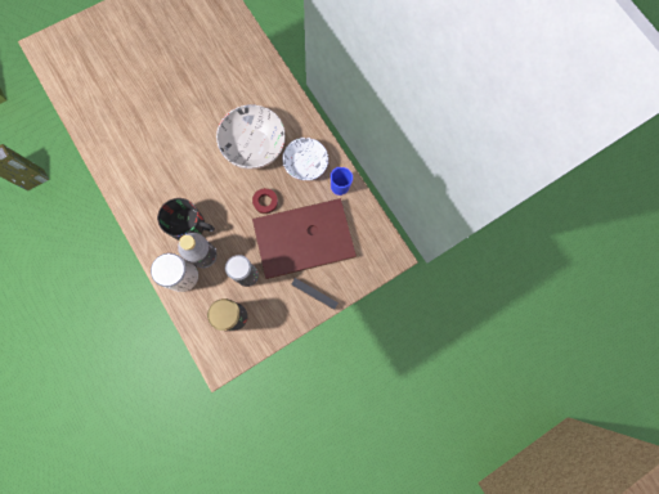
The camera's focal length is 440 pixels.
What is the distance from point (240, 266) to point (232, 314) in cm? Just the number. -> 9.9
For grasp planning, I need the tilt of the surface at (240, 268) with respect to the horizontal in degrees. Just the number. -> 1
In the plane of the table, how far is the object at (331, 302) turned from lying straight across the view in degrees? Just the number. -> 30
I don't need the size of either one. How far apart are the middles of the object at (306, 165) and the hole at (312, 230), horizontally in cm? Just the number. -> 17.6
